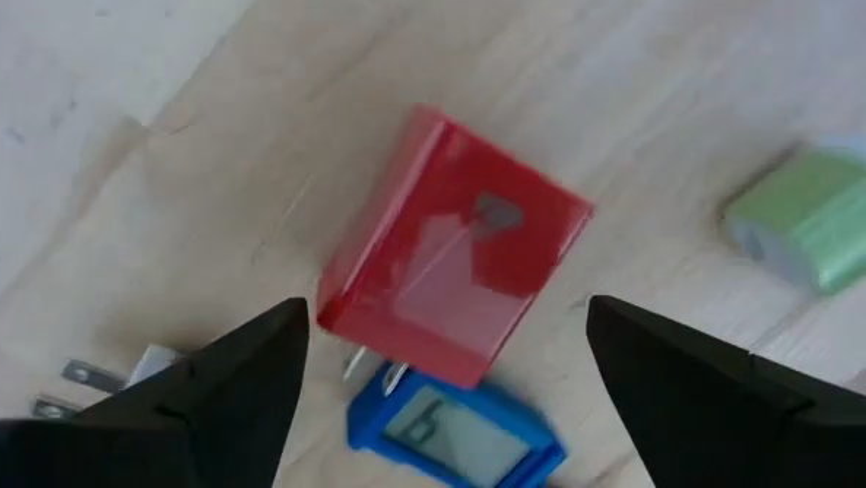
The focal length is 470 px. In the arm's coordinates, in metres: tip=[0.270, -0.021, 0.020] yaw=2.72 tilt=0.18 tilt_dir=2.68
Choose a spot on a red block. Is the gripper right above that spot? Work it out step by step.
Red block: at (449, 254)
Spot straight below the gripper: (446, 312)
Offset right in the image ≈ -0.001 m
Offset up in the image ≈ 0.016 m
Image right, in the arm's axes = (cos(yaw), sin(yaw)) = (cos(2.72), sin(2.72)) = (-0.912, 0.409)
Image up, in the arm's axes = (-sin(yaw), cos(yaw)) = (-0.409, -0.912)
Move = offset right × image right + offset up × image up = -0.001 × (-0.912, 0.409) + 0.016 × (-0.409, -0.912) = (-0.006, -0.015) m
Target = tip + move = (0.270, -0.021) + (-0.006, -0.015) = (0.264, -0.036) m
Distance to move = √((-0.006)² + (-0.015)²) = 0.016 m
Lined up (within 0.02 m)? 0.016 < 0.02, so yes
